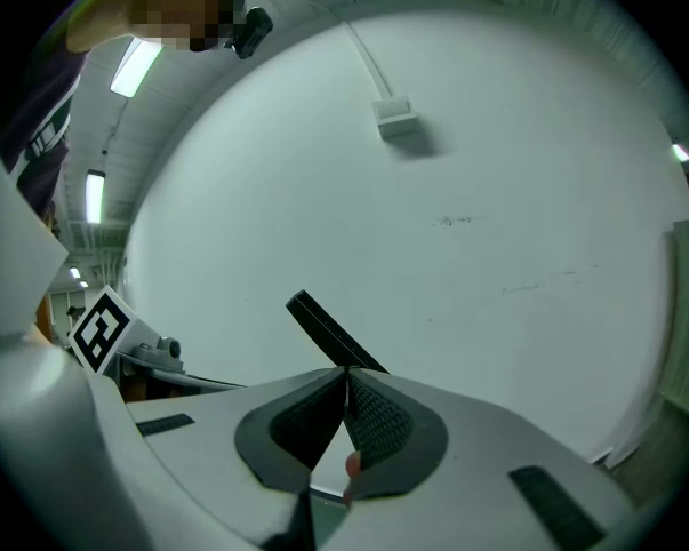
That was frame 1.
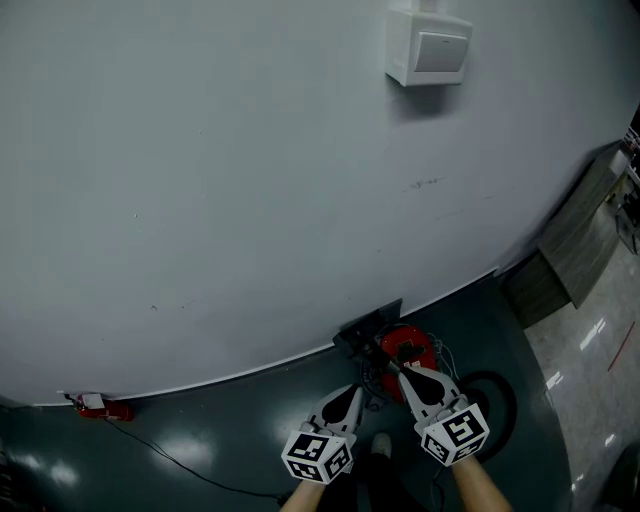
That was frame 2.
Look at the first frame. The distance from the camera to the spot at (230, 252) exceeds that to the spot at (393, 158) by 19.6cm.
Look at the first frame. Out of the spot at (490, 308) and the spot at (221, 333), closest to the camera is the spot at (490, 308).
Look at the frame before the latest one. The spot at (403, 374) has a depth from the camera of 33.6cm.
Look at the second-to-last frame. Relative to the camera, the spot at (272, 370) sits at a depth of 47.3cm.
